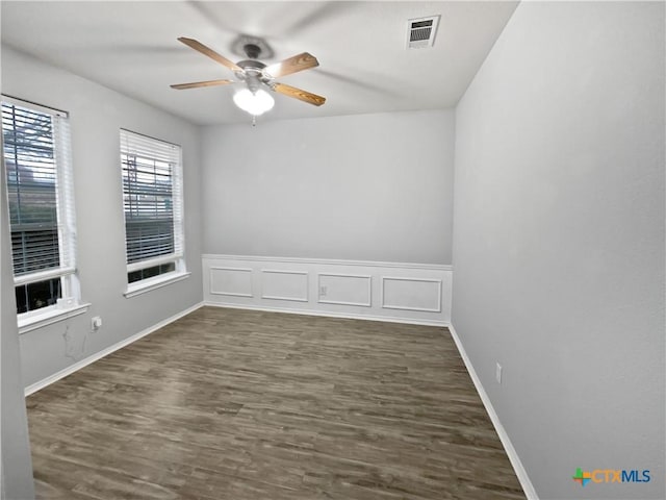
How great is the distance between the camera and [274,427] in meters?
2.15

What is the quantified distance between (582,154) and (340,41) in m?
1.80

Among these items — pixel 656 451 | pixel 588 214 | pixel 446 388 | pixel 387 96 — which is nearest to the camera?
pixel 656 451

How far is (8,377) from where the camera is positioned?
4.46ft

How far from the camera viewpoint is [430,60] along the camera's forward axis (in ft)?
8.48

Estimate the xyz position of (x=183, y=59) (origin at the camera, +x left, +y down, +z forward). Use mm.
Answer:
(1211, -1541, 2568)

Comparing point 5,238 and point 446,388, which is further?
point 446,388

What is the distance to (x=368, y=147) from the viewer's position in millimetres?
4160

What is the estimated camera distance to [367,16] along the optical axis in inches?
78.4

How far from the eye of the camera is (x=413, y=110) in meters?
3.96

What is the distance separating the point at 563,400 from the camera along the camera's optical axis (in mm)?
1326

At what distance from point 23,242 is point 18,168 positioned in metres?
0.59

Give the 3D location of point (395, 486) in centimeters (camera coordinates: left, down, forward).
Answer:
(-34, 126, 169)

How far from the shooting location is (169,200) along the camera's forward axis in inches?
165

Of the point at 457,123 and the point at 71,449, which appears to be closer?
the point at 71,449

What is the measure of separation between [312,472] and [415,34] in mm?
2843

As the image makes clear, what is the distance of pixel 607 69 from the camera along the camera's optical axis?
1070 mm

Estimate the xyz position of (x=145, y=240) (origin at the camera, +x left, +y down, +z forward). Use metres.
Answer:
(2.28, -0.12, 3.84)

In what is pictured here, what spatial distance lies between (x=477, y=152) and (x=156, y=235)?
149 inches

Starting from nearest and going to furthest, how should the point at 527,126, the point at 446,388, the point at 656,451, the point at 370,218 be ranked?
the point at 656,451, the point at 527,126, the point at 446,388, the point at 370,218

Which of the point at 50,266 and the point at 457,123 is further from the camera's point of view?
the point at 457,123

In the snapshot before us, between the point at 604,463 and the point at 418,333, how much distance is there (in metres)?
2.79

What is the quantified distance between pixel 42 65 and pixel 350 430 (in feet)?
12.3
